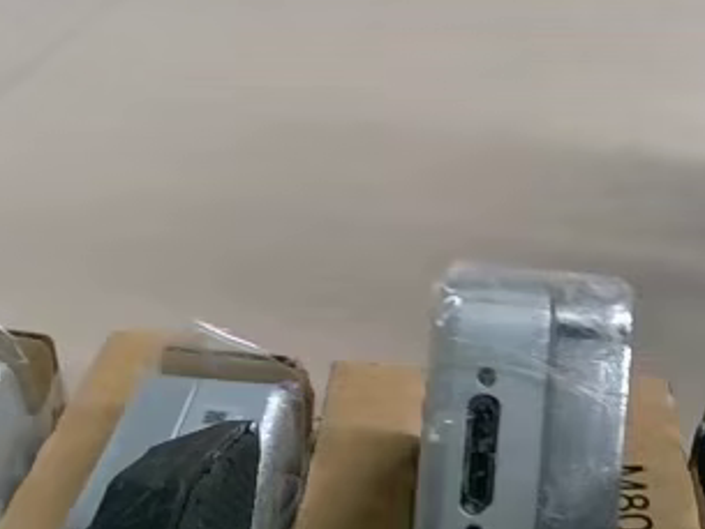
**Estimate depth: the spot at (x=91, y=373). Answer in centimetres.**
16.2 centimetres

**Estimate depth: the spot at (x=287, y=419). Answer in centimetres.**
14.5 centimetres

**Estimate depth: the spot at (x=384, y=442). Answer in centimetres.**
14.3 centimetres

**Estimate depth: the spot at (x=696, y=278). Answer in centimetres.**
26.6 centimetres

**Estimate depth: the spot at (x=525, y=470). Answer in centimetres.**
9.5 centimetres

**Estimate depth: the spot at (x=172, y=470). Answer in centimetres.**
8.7 centimetres

